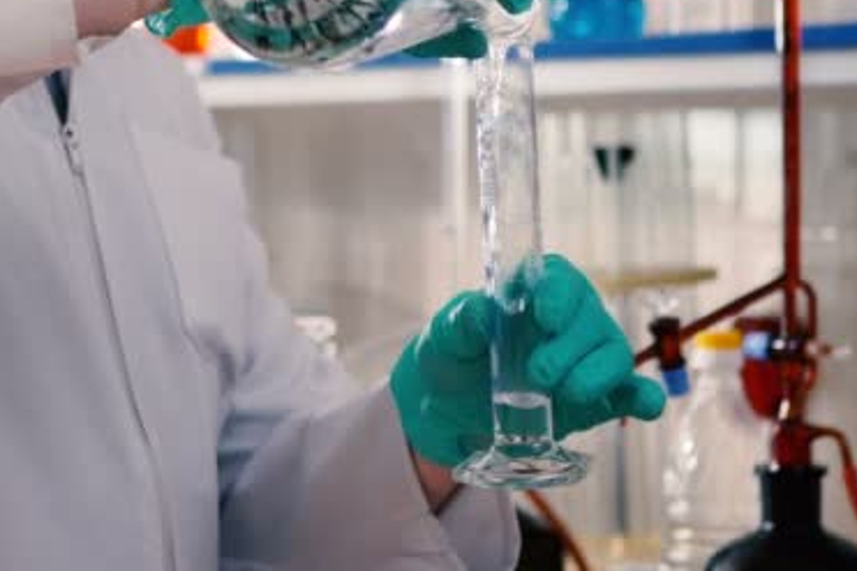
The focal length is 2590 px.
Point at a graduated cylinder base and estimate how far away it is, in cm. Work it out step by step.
Pixel: (523, 465)
Edge pixels: (456, 470), (590, 463)
Size in pixels = √((590 − 456)² + (470 − 463)²) = 134 px
Actual size ≈ 6.0 cm
Distance = focal length × actual size ÷ size in pixels = 2590 × 6.0 ÷ 134 = 116.0 cm
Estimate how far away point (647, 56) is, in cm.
196.4
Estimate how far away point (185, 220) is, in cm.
150.2
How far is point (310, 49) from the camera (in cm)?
103.2
